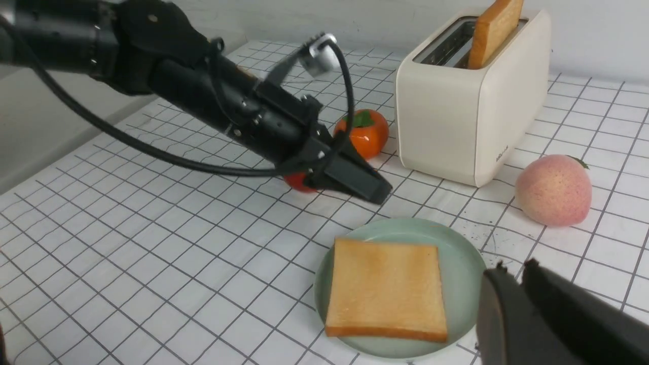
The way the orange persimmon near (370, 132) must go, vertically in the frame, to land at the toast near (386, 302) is down.
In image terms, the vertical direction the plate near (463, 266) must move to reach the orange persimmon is up.
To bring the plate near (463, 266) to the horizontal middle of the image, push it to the left.
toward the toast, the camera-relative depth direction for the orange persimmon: closer
